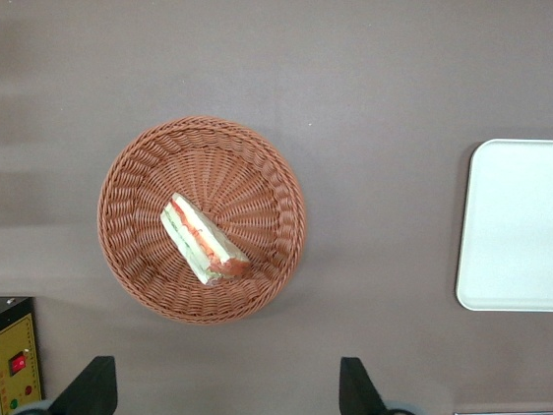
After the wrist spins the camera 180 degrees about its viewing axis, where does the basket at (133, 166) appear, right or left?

right

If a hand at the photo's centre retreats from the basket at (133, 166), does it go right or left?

right

